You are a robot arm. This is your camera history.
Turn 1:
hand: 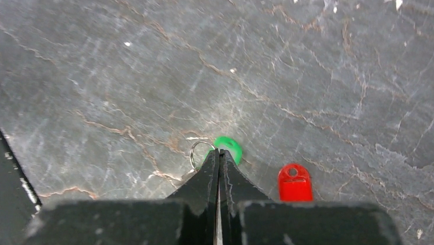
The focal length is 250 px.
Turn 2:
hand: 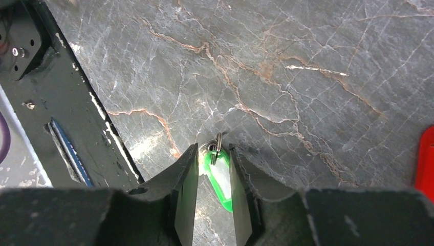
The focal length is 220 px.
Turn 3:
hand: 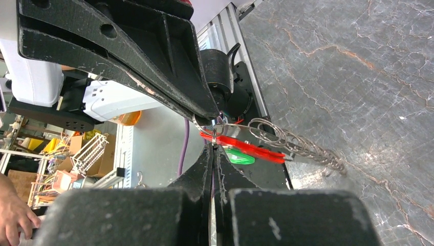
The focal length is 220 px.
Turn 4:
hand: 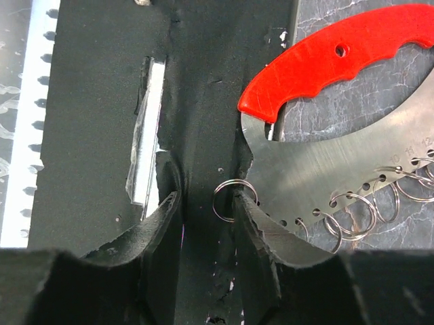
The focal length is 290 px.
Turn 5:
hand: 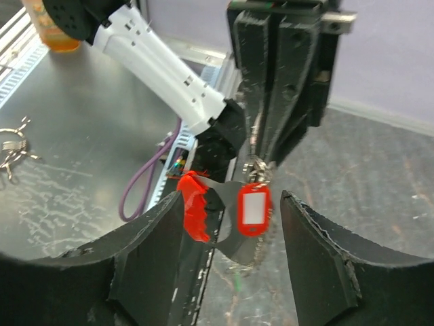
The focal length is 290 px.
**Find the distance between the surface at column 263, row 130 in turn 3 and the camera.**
That's 38.7 cm.

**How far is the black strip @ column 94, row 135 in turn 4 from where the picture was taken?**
14.2 cm.

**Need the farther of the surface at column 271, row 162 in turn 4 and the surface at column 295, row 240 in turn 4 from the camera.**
The surface at column 271, row 162 in turn 4 is deeper.

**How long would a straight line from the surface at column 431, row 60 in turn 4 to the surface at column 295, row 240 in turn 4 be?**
Around 14.3 cm.

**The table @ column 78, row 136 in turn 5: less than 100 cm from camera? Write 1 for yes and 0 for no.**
1

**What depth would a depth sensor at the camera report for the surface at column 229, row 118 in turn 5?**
Looks like 45.5 cm.

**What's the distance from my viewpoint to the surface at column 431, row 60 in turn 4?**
Around 16.0 cm.

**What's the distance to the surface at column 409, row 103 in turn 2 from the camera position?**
Looks like 11.3 cm.

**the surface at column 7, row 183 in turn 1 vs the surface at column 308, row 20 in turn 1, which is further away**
That's the surface at column 7, row 183 in turn 1.

